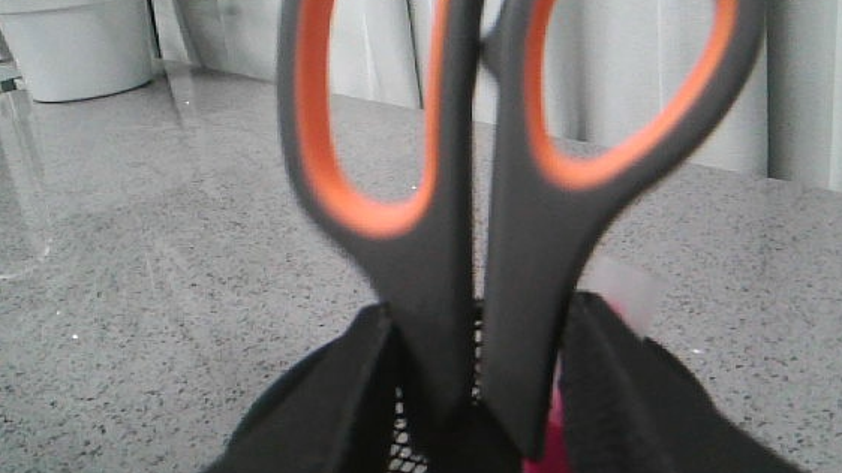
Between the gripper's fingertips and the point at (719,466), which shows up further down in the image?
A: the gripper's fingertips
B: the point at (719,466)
B: the point at (719,466)
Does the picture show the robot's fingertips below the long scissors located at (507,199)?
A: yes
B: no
A: yes
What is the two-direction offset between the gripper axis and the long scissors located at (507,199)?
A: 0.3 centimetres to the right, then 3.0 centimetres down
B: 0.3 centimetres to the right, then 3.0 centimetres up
B: 0.3 centimetres to the right, then 3.0 centimetres up
